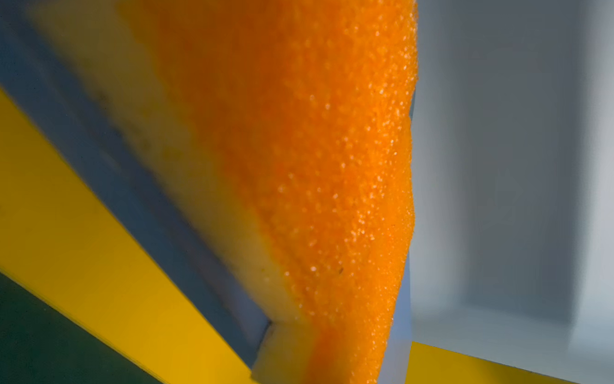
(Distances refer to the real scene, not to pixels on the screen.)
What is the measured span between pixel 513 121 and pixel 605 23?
0.107 metres

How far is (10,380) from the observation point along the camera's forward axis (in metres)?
0.149

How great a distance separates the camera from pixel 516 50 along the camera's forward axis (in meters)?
0.344

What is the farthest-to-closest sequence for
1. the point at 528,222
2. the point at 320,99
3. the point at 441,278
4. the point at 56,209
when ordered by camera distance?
the point at 441,278 > the point at 528,222 > the point at 56,209 > the point at 320,99

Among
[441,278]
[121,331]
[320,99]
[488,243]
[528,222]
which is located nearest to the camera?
[320,99]

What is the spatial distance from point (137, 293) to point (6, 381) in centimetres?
6.5

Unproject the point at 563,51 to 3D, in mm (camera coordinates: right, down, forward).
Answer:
(269, -135, 326)

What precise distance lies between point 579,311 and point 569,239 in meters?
0.110

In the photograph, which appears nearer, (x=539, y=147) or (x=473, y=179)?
(x=539, y=147)

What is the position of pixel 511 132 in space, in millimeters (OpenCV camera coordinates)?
(249, -65, 369)

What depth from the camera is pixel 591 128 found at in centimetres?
33.2

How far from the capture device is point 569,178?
0.356m

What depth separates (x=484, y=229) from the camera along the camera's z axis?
0.419 metres

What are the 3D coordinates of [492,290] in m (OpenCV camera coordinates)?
(0.286, 0.141, 0.442)

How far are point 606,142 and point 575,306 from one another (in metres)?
0.216

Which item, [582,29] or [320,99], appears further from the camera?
[582,29]

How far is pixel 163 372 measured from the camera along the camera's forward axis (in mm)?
213

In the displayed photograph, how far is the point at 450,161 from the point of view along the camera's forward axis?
1.356ft

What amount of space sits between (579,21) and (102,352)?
484 mm

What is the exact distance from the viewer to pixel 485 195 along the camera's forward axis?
0.406 m

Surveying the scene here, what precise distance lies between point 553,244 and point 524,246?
3.3cm

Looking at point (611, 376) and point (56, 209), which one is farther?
point (611, 376)

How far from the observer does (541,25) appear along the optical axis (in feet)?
1.077
